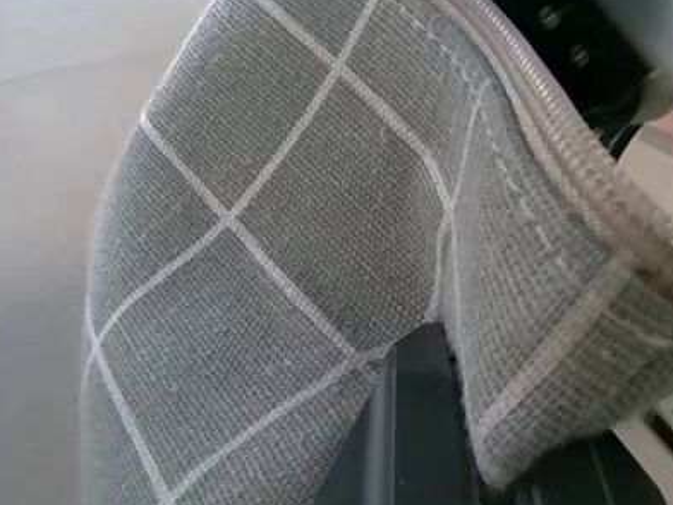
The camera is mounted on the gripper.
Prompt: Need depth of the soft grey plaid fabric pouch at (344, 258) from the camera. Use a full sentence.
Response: Looking through the camera, the soft grey plaid fabric pouch at (344, 258) is about 106 mm away.

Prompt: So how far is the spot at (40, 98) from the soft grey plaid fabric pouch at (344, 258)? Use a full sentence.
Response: As the crow flies, the spot at (40, 98) to the soft grey plaid fabric pouch at (344, 258) is 231 mm.

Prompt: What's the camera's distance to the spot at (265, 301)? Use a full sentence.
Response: The picture puts the spot at (265, 301) at a depth of 108 mm.

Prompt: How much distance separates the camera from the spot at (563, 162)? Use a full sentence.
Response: Along the camera's viewing axis, the spot at (563, 162) is 63 mm out.

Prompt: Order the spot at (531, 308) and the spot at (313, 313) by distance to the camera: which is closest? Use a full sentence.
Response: The spot at (531, 308) and the spot at (313, 313) differ in depth, and the closer of them is the spot at (531, 308).

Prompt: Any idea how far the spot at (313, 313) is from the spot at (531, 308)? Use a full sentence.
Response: The straight-line distance between the spot at (313, 313) and the spot at (531, 308) is 49 mm.

